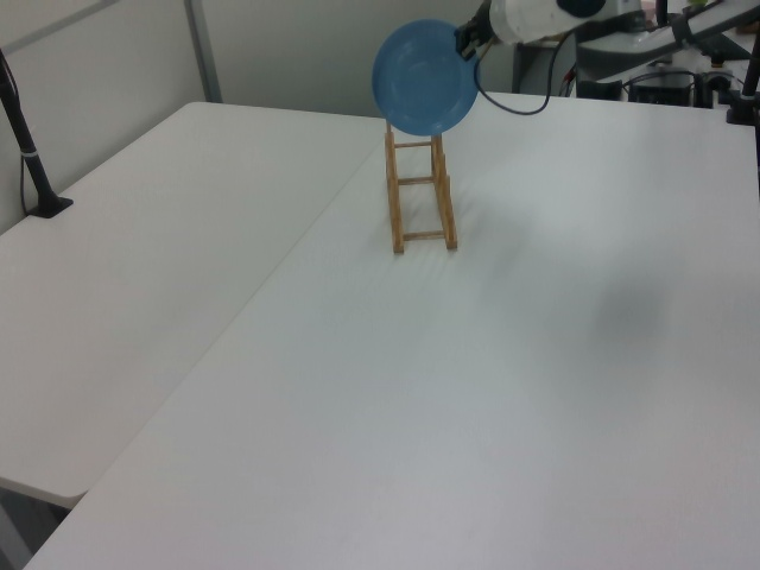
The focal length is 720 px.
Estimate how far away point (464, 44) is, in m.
1.19
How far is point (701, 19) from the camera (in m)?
0.95
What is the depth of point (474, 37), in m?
1.17
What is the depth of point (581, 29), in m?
1.04
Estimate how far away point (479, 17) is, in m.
1.14
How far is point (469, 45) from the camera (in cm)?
118.0
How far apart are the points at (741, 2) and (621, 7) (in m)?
0.16
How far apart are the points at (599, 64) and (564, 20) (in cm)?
10.7
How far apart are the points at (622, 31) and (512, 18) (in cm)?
15.5
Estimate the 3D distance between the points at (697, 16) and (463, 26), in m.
0.41
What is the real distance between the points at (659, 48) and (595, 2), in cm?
11.9
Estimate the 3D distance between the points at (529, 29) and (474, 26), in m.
0.16
